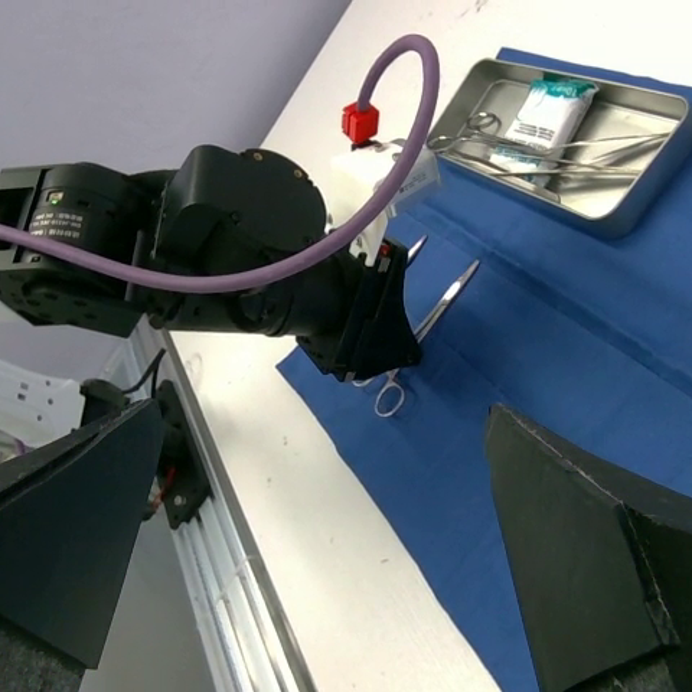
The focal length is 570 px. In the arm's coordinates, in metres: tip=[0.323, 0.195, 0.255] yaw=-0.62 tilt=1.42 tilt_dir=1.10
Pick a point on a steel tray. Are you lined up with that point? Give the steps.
Steel tray: pixel (632, 188)
Where the gripper would land if it went straight down: (647, 527)
Offset right in the picture ≈ 0.047 m, ignoring height (the point only appears left of the landing spot because of the viewpoint)
Offset up in the picture ≈ 0.191 m
Picture right, in the arm's axes = (cos(yaw), sin(yaw)) = (cos(-0.62), sin(-0.62)) = (0.814, -0.581)
Picture up, in the arm's axes = (-sin(yaw), cos(yaw)) = (0.581, 0.814)
Move = offset right × picture right + offset up × picture up = 0.047 × (0.814, -0.581) + 0.191 × (0.581, 0.814) = (0.149, 0.128) m
Target = tip + move = (0.323, 0.195) + (0.149, 0.128) = (0.472, 0.323) m
Length of the move = √(0.149² + 0.128²) = 0.196 m
Lined up (within 0.02 m)? 0.196 ≥ 0.02, so no
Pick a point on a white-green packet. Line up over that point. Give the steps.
White-green packet: pixel (545, 108)
Where the gripper would land if it went straight down: (647, 527)
Offset right in the picture ≈ 0.009 m, ignoring height (the point only appears left of the landing spot because of the viewpoint)
Offset up in the picture ≈ 0.289 m
Picture right, in the arm's axes = (cos(yaw), sin(yaw)) = (cos(-0.62), sin(-0.62)) = (0.814, -0.581)
Picture up, in the arm's axes = (-sin(yaw), cos(yaw)) = (0.581, 0.814)
Move = offset right × picture right + offset up × picture up = 0.009 × (0.814, -0.581) + 0.289 × (0.581, 0.814) = (0.175, 0.230) m
Target = tip + move = (0.323, 0.195) + (0.175, 0.230) = (0.498, 0.425) m
Length of the move = √(0.175² + 0.230²) = 0.289 m
Lined up already (within 0.02 m)? 0.289 ≥ 0.02, so no
